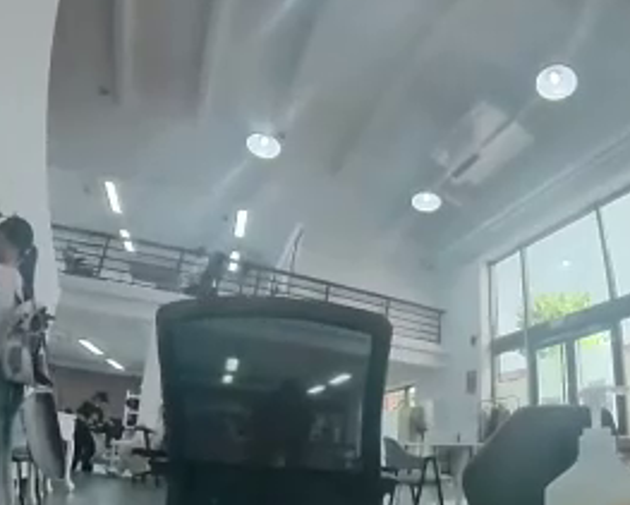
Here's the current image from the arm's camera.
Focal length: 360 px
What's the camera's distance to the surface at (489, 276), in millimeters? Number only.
6390
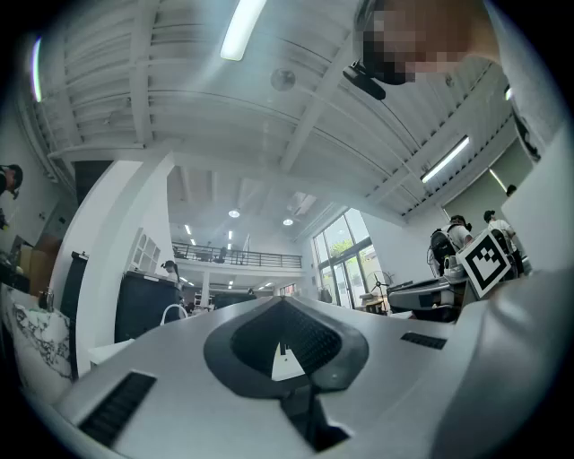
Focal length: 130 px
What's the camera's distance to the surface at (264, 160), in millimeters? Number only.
1686
